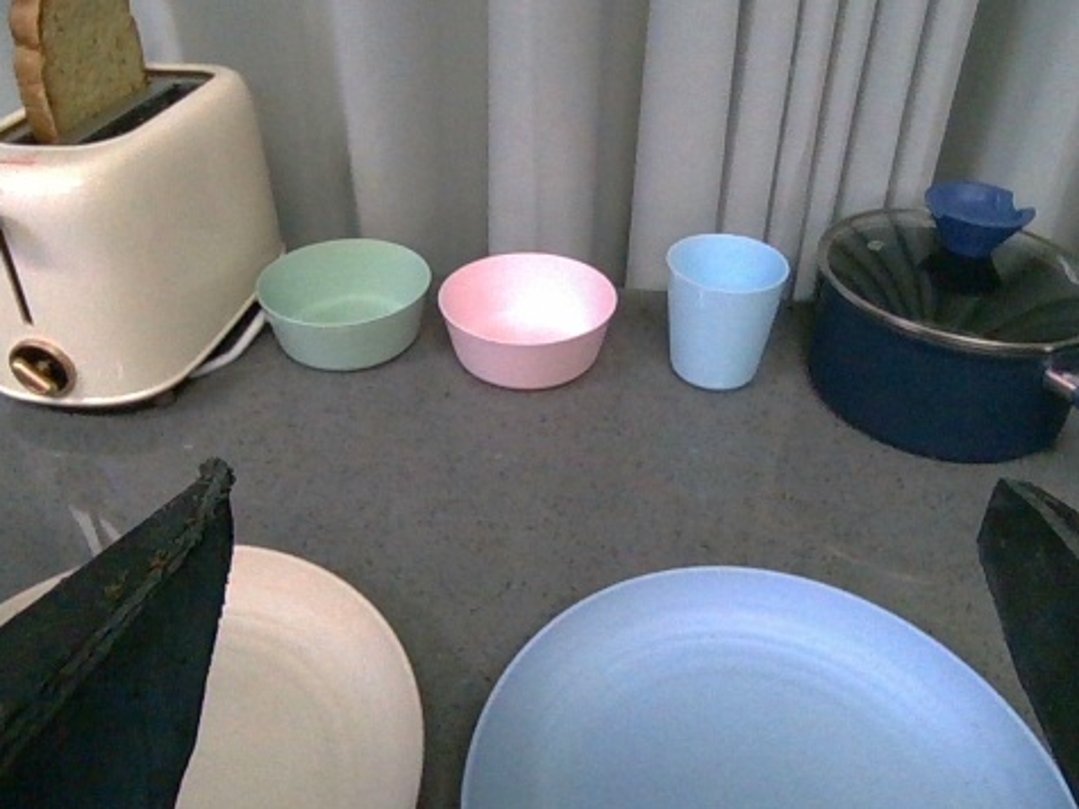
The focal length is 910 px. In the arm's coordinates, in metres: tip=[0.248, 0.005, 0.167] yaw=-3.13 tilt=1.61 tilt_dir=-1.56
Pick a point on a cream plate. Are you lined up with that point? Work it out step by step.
Cream plate: pixel (307, 712)
Where the gripper would land if lowered straight down: below the picture
Offset right in the picture ~ -0.106 m
Offset up in the picture ~ 0.169 m
Picture right, in the arm's axes = (cos(yaw), sin(yaw)) = (cos(-3.13), sin(-3.13)) = (-1.000, -0.012)
Picture up, in the arm's axes = (-sin(yaw), cos(yaw)) = (0.012, -1.000)
Move = offset right * picture right + offset up * picture up = -0.106 * (-1.000, -0.012) + 0.169 * (0.012, -1.000) = (0.108, -0.168) m
Goal = tip + move = (0.248, 0.005) + (0.108, -0.168) = (0.356, -0.163) m
Length of the move = sqrt(0.108**2 + (-0.168)**2) = 0.200 m
Lined up (within 0.02 m)? 0.200 >= 0.02, so no
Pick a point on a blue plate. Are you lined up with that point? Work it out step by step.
Blue plate: pixel (773, 712)
Where the gripper would land if lowered straight down: below the picture
Offset right in the picture ~ 0.088 m
Offset up in the picture ~ 0.178 m
Picture right, in the arm's axes = (cos(yaw), sin(yaw)) = (cos(-3.13), sin(-3.13)) = (-1.000, -0.012)
Picture up, in the arm's axes = (-sin(yaw), cos(yaw)) = (0.012, -1.000)
Move = offset right * picture right + offset up * picture up = 0.088 * (-1.000, -0.012) + 0.178 * (0.012, -1.000) = (-0.086, -0.179) m
Goal = tip + move = (0.248, 0.005) + (-0.086, -0.179) = (0.162, -0.174) m
Length of the move = sqrt((-0.086)**2 + (-0.179)**2) = 0.199 m
Lined up (within 0.02 m)? 0.199 >= 0.02, so no
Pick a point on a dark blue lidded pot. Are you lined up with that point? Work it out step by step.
Dark blue lidded pot: pixel (962, 326)
Where the gripper would land if lowered straight down: below the picture
Offset right in the picture ~ 0.220 m
Offset up in the picture ~ 0.347 m
Picture right, in the arm's axes = (cos(yaw), sin(yaw)) = (cos(-3.13), sin(-3.13)) = (-1.000, -0.012)
Picture up, in the arm's axes = (-sin(yaw), cos(yaw)) = (0.012, -1.000)
Move = offset right * picture right + offset up * picture up = 0.220 * (-1.000, -0.012) + 0.347 * (0.012, -1.000) = (-0.216, -0.350) m
Goal = tip + move = (0.248, 0.005) + (-0.216, -0.350) = (0.032, -0.345) m
Length of the move = sqrt((-0.216)**2 + (-0.350)**2) = 0.411 m
Lined up (within 0.02 m)? 0.411 >= 0.02, so no
